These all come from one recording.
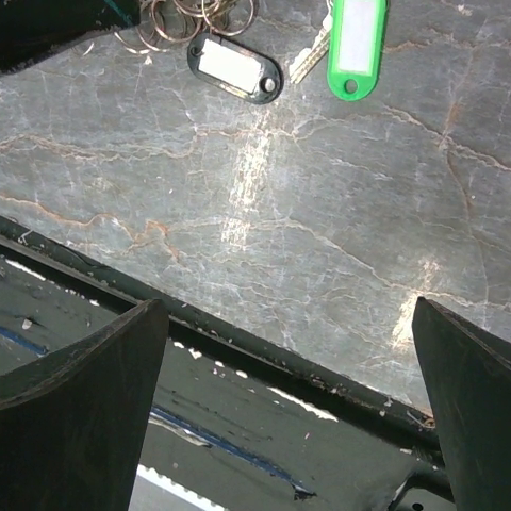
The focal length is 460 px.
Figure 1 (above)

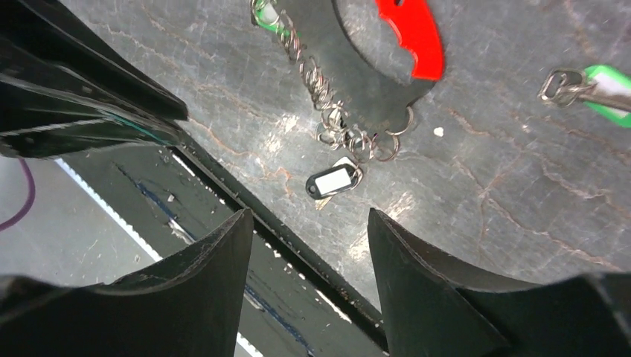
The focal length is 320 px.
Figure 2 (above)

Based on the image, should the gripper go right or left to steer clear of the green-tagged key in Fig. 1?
left
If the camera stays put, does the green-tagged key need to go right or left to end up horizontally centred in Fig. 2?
left
